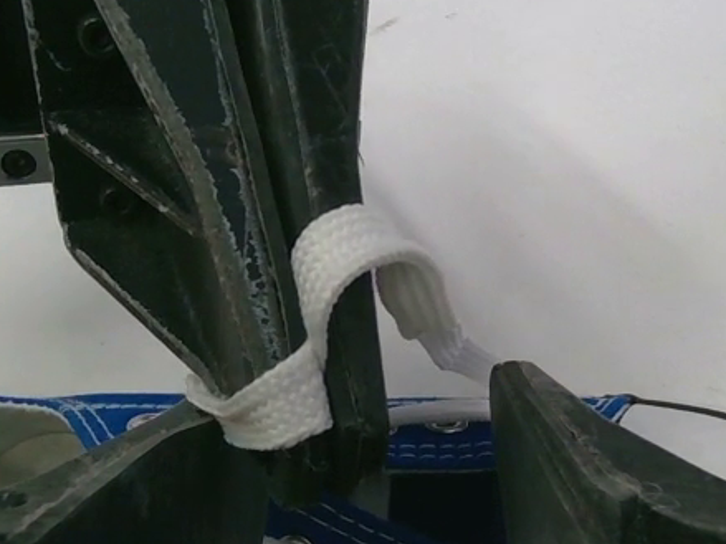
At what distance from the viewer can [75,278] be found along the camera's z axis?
323 mm

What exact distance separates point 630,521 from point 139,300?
0.270ft

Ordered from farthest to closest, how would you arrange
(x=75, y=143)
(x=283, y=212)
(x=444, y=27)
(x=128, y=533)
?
(x=444, y=27), (x=75, y=143), (x=283, y=212), (x=128, y=533)

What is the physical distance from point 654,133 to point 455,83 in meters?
0.099

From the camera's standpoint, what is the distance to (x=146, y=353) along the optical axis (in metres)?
0.277

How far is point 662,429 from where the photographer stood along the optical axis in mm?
194

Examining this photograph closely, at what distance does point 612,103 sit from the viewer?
291mm

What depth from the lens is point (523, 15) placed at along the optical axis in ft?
1.162

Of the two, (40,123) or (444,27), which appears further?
(444,27)

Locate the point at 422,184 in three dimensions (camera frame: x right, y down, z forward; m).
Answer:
(0.025, -0.036, 0.294)

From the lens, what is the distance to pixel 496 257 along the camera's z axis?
0.836 ft

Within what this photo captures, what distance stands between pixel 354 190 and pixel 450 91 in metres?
0.253

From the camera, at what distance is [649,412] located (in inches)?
7.79

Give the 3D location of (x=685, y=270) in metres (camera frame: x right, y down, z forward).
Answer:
(0.104, -0.001, 0.225)

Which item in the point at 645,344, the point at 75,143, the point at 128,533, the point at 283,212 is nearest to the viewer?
the point at 128,533

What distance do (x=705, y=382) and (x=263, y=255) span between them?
16.0 centimetres

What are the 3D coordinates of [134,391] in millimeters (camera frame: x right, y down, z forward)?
(-84, 44, 266)

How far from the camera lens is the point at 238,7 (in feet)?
0.324

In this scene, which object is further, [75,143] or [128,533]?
[75,143]

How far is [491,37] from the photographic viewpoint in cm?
35.1

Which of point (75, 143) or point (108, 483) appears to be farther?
point (75, 143)

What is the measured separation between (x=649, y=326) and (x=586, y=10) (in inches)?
7.50

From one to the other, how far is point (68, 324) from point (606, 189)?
22.3 centimetres
